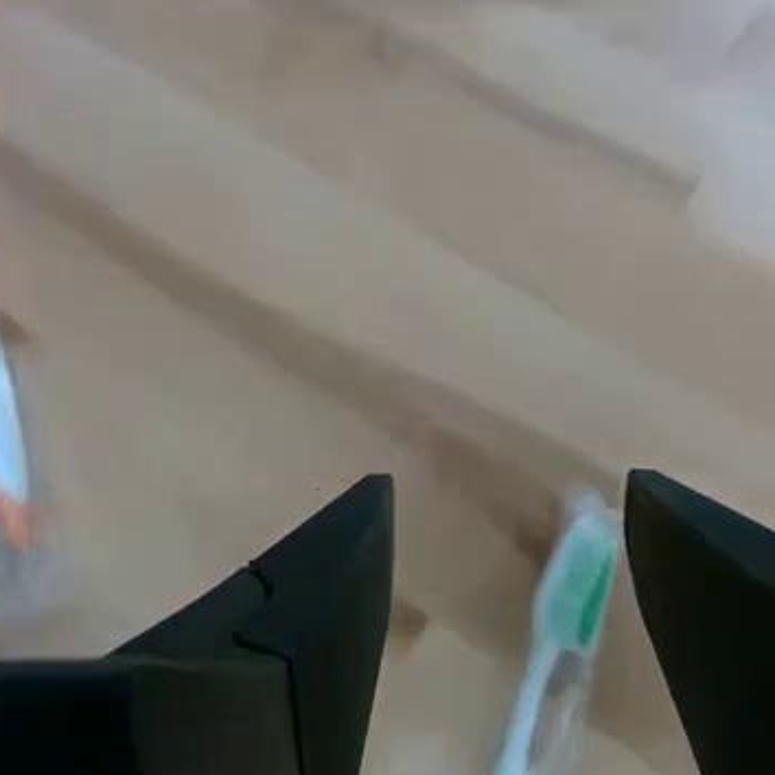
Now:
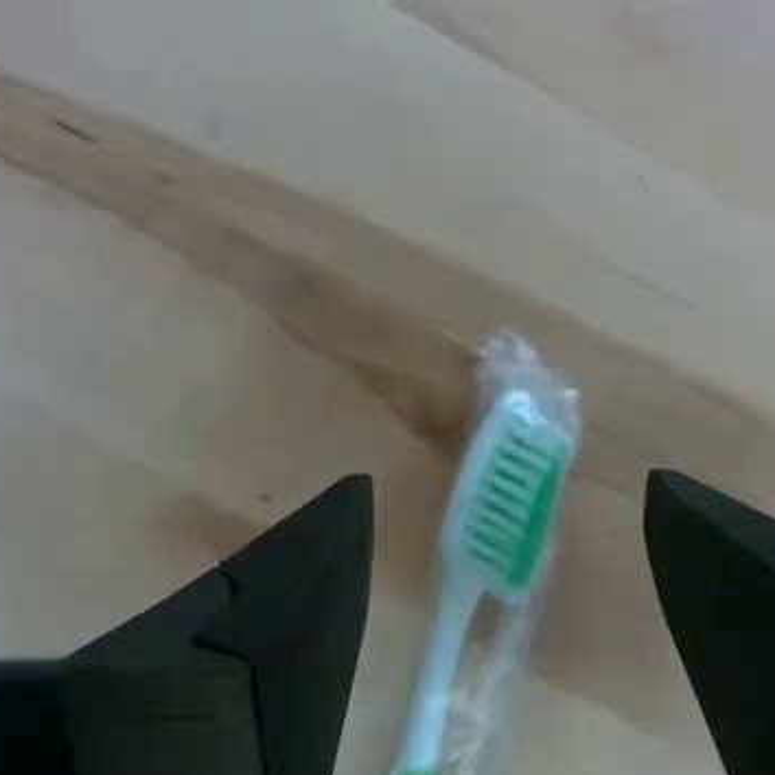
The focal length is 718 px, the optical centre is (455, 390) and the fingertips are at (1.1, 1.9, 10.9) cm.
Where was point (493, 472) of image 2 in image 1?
[567, 566]
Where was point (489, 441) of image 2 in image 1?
[566, 547]
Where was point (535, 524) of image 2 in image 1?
[593, 603]
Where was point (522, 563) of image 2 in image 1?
[585, 628]
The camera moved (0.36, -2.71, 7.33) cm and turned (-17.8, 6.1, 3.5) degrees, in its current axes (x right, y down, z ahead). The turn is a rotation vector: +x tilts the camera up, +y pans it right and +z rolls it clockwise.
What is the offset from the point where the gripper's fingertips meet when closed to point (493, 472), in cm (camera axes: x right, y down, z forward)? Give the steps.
Same point in image 1: (567, 566)
Lens distortion: small
With the camera's turn undone = (567, 566) rotated by (17.8, -6.1, -3.5) degrees = (491, 334)
Parallax in y = 334 − 472 = -138 px
Pixels from centre = 334 − 390 = -56 px
Depth = (focal length × move down − pixels from centre × move ahead) ÷ parallax = (718 × (-2.71) − (-56) × 7.33) ÷ (-138) = (-1945.78 − (-410.48)) ÷ (-138) = -1535.3 ÷ (-138) = 11.1 cm
Right of the camera = (x − centre x) × depth ÷ focal length = (493 − 455) × 11.1 ÷ 718 = 0.6 cm
Down from the camera = (y − centre y) × depth ÷ focal length = (472 − 390) × 11.1 ÷ 718 = 1.3 cm
Offset = (right, down, depth) − fingertips = (0.6, 1.3, 11.1) − (1.1, 1.9, 10.9) = (-0.5, -0.6, 0.2) cm
Would the fingertips close on that exact spot? yes
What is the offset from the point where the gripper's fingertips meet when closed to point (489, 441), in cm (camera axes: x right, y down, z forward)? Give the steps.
Same point in image 1: (566, 547)
Lens distortion: small
With the camera's turn undone = (566, 547) rotated by (17.8, -6.1, -3.5) degrees = (489, 316)
Parallax in y = 316 − 441 = -125 px
Pixels from centre = 316 − 390 = -74 px
Depth = (focal length × move down − pixels from centre × move ahead) ÷ parallax = (718 × (-2.71) − (-74) × 7.33) ÷ (-125) = (-1945.78 − (-542.42)) ÷ (-125) = -1403.36 ÷ (-125) = 11.2 cm
Right of the camera = (x − centre x) × depth ÷ focal length = (489 − 455) × 11.2 ÷ 718 = 0.5 cm
Down from the camera = (y − centre y) × depth ÷ focal length = (441 − 390) × 11.2 ÷ 718 = 0.8 cm
Offset = (right, down, depth) − fingertips = (0.5, 0.8, 11.2) − (1.1, 1.9, 10.9) = (-0.6, -1.1, 0.3) cm
Would the fingertips close on that exact spot? maybe
